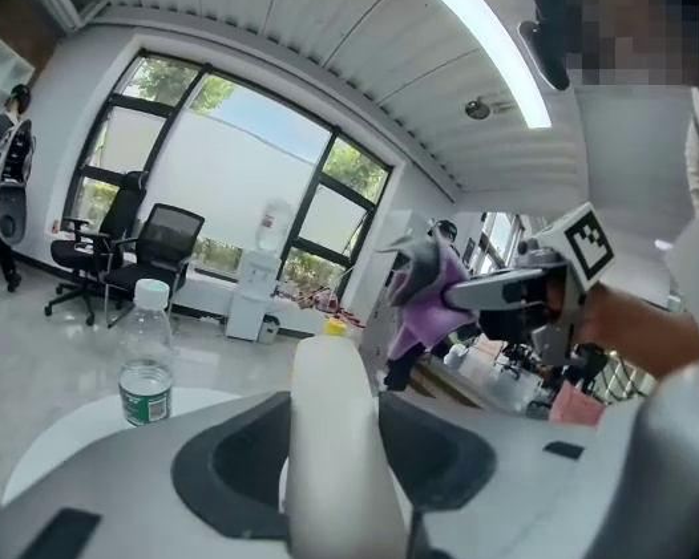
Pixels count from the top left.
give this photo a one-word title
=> gripper
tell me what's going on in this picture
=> a wide, warped gripper's-eye view of a bright office or lab, where another handheld gripper with a black and white marker holds up a purple and grey item, with chairs and a water dispenser by the windows.
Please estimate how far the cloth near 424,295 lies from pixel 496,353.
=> 5.55 m
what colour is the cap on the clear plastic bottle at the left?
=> the cap is a pale mint green.
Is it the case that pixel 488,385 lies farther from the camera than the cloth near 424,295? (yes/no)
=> Yes
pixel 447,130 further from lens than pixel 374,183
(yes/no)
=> No
